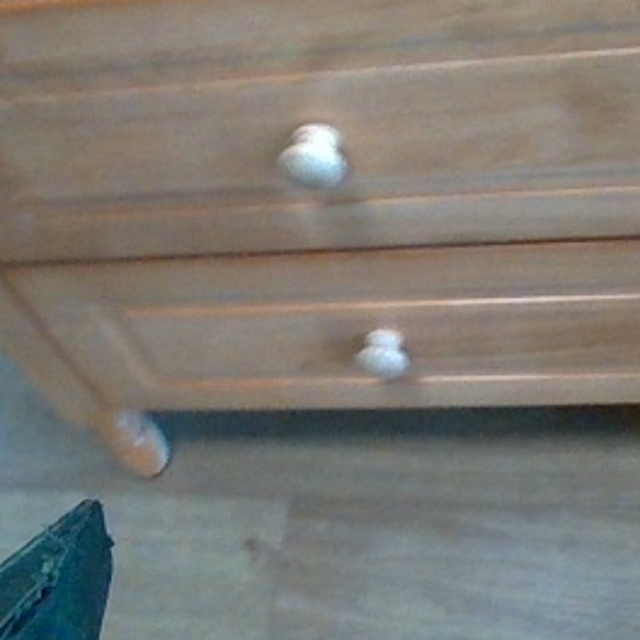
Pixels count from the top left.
Estimate depth: the round pale knob near 311,163. (Unit: m) A rough figure will do. about 0.37 m
